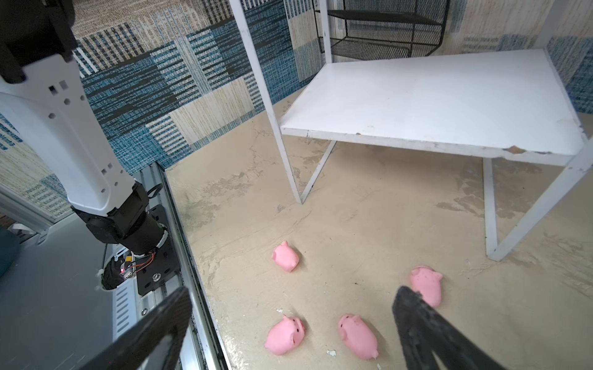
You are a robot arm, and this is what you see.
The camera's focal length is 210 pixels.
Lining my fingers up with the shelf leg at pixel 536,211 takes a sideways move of two hundred twenty-eight millimetres right.
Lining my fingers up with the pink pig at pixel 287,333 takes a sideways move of five millimetres left.
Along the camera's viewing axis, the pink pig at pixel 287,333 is two hundred forty-six millimetres out.
